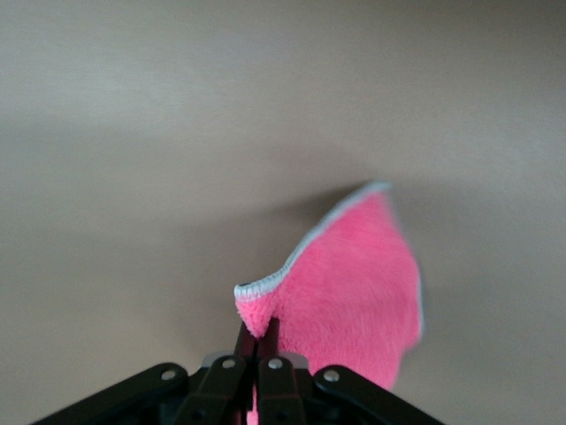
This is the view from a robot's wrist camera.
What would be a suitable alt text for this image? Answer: A black robotic gripper holds a fuzzy pink cloth with a pale edge against a plain greyish-beige background.
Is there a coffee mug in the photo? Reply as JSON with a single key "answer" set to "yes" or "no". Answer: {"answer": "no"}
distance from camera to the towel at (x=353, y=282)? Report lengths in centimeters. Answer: 22.5
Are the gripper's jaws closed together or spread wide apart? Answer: The gripper's jaws are closed together.
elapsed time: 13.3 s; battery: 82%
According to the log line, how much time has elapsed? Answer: 13.3 s
